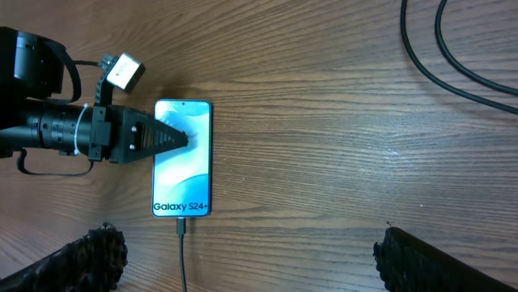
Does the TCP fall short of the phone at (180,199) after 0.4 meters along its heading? no
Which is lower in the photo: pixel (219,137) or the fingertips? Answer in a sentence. The fingertips are lower in the photo.
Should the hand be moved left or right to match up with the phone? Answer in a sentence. Relative to my fingers, the phone is on my left.
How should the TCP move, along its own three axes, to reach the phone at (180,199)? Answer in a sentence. Shift 0.102 meters to the left, 0.140 meters down and 0.214 meters forward.
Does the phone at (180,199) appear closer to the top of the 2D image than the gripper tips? Yes.
